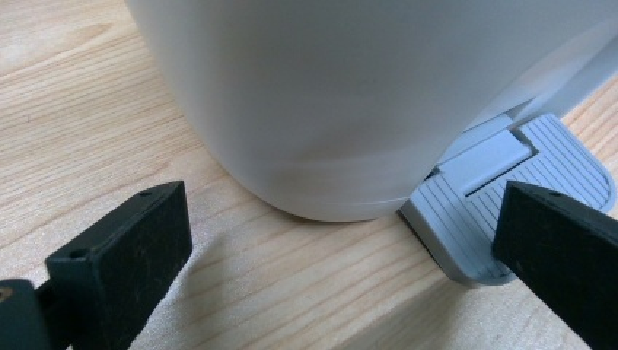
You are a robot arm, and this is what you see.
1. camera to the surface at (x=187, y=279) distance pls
About 101 mm.
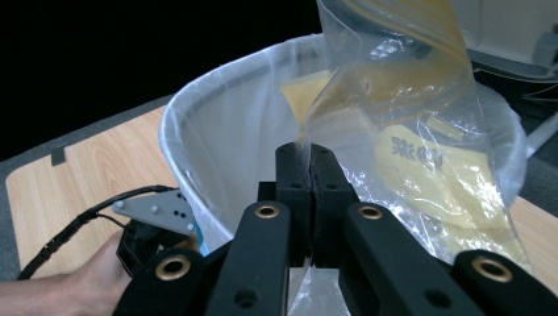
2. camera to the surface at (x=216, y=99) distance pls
About 224 mm.
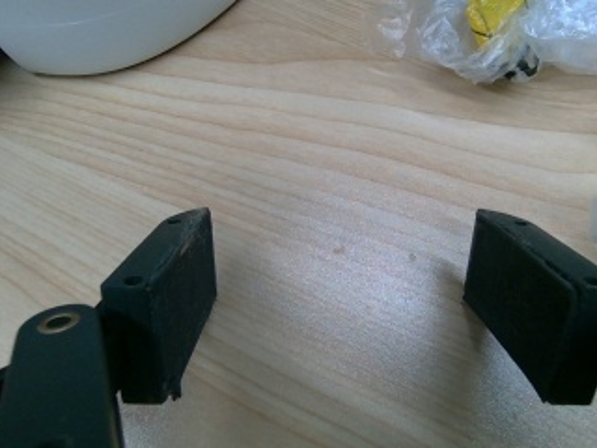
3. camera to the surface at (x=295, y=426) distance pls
About 91 mm.
